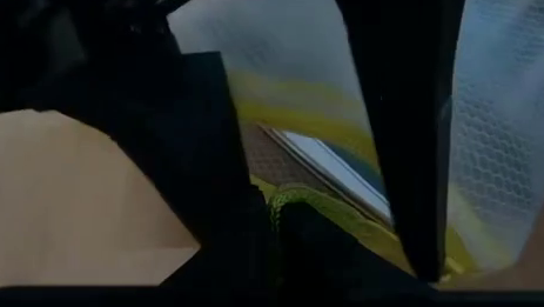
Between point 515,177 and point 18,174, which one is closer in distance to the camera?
point 515,177

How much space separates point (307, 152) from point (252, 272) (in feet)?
0.351

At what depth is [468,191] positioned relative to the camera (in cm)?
15.7

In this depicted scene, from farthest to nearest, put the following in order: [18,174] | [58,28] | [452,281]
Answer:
[18,174], [452,281], [58,28]

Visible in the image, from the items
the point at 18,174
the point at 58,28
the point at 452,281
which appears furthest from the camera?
the point at 18,174

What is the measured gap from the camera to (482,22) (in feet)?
0.624

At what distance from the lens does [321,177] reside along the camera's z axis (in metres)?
0.162

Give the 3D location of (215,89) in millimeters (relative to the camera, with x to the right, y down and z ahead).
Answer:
(-16, -18, 106)

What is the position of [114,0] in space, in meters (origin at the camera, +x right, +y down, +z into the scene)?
(-0.037, -0.036, 0.085)

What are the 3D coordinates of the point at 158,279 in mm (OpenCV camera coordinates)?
(-52, 57, 169)

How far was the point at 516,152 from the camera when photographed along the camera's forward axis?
16.5 centimetres

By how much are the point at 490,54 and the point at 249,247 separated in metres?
0.164

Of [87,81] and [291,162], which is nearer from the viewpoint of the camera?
[87,81]

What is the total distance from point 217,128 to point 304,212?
0.032 m

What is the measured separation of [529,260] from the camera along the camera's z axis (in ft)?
0.497

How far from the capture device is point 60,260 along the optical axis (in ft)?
0.606

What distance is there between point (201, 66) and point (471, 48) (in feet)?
0.452

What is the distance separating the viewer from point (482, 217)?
0.155 m

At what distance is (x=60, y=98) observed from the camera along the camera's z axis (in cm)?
9.1

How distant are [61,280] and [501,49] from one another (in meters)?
0.235

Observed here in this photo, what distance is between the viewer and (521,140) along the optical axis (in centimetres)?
16.7

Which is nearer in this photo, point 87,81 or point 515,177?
point 87,81
